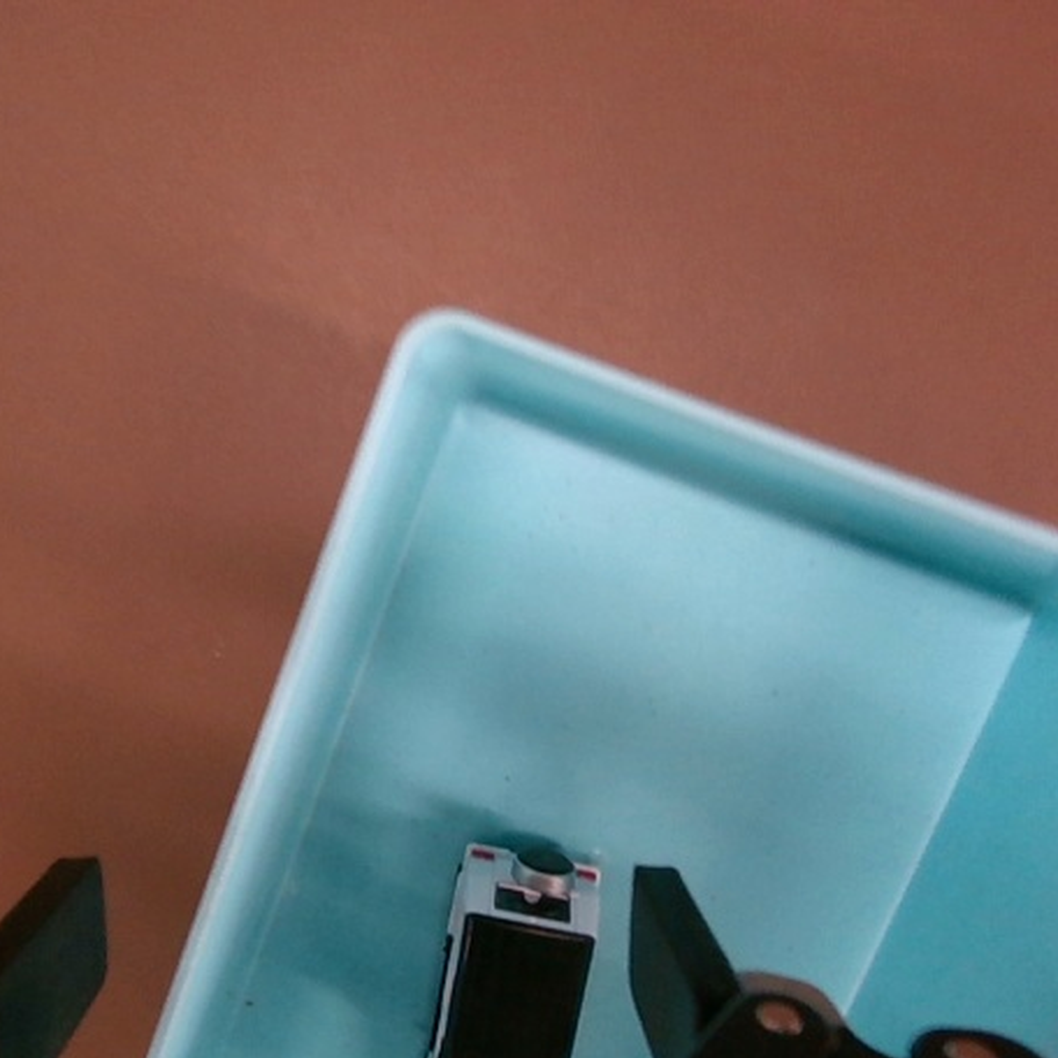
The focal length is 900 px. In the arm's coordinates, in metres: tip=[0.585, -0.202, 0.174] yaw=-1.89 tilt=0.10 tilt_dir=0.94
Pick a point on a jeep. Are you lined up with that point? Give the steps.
Jeep: pixel (518, 987)
Going straight down, the gripper lands at: (445, 679)
Gap right in the picture ≈ 0.027 m
Gap up in the picture ≈ -0.090 m
Picture right, in the arm's axes = (cos(yaw), sin(yaw)) = (cos(-1.89), sin(-1.89)) = (-0.314, -0.949)
Picture up, in the arm's axes = (-sin(yaw), cos(yaw)) = (0.949, -0.314)
Move = gap right × picture right + gap up × picture up = 0.027 × (-0.314, -0.949) + (-0.090) × (0.949, -0.314) = (-0.094, 0.003) m
New position = tip + move = (0.585, -0.202) + (-0.094, 0.003) = (0.491, -0.199) m
Length of the move = √((-0.094)² + 0.003²) = 0.094 m
Lined up (within 0.02 m)? 0.094 ≥ 0.02, so no
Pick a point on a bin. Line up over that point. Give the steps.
Bin: pixel (360, 534)
Going straight down, the gripper lands at: (445, 679)
Gap right in the picture ≈ -0.017 m
Gap up in the picture ≈ 0.059 m
Picture right, in the arm's axes = (cos(yaw), sin(yaw)) = (cos(-1.89), sin(-1.89)) = (-0.314, -0.949)
Picture up, in the arm's axes = (-sin(yaw), cos(yaw)) = (0.949, -0.314)
Move = gap right × picture right + gap up × picture up = -0.017 × (-0.314, -0.949) + 0.059 × (0.949, -0.314) = (0.061, -0.002) m
New position = tip + move = (0.585, -0.202) + (0.061, -0.002) = (0.646, -0.204) m
Length of the move = √(0.061² + (-0.002)²) = 0.061 m
Lined up already (within 0.02 m)? 0.061 ≥ 0.02, so no
